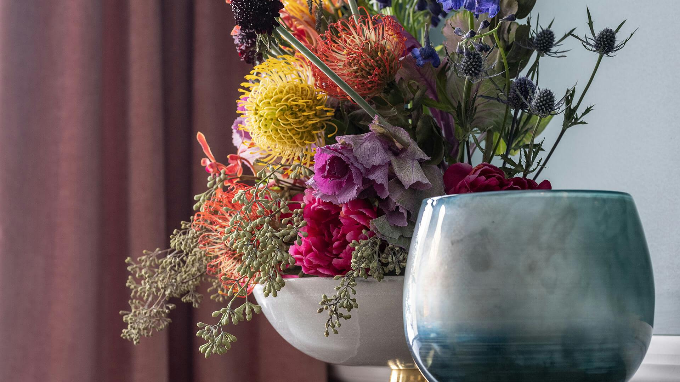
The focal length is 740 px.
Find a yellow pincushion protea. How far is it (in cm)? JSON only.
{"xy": [284, 111], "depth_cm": 67.8}
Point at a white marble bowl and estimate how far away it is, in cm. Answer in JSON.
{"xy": [353, 333], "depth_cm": 62.4}
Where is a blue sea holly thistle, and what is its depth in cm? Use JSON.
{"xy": [602, 50], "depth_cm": 61.3}
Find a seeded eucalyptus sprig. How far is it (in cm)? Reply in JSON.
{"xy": [258, 247], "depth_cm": 61.1}
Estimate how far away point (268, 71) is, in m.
0.715
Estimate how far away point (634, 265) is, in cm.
44.4
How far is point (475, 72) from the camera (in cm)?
59.1
